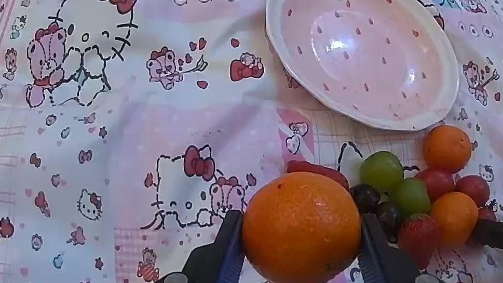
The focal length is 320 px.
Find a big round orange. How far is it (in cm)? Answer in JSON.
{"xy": [302, 223], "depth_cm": 9.3}
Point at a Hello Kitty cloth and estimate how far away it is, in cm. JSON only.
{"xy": [114, 100], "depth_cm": 19.3}
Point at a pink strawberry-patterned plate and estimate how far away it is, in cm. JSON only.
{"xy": [348, 32], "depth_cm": 30.7}
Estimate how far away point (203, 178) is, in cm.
20.0
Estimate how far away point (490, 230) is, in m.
0.199
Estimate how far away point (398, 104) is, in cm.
28.4
